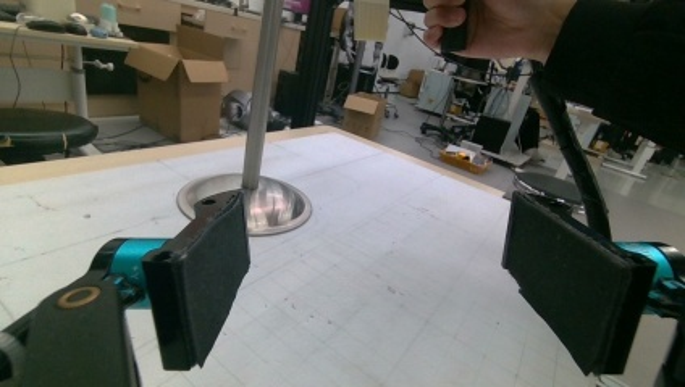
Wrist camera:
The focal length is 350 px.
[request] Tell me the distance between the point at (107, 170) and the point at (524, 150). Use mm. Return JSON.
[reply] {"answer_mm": 3873}
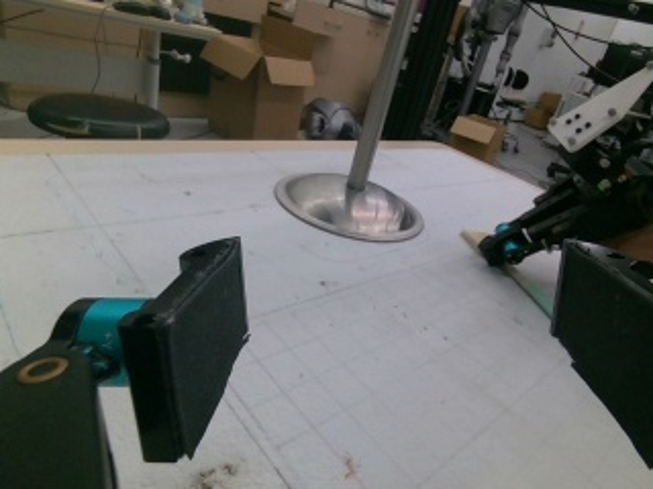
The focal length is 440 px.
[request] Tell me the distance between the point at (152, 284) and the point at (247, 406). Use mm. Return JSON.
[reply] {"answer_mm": 106}
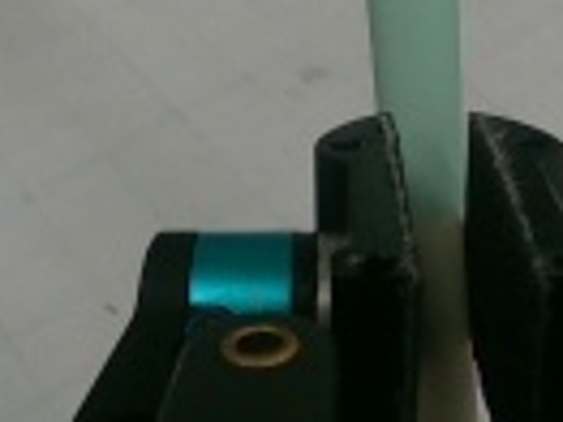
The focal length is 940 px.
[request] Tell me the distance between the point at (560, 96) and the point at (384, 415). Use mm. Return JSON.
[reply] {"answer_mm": 204}
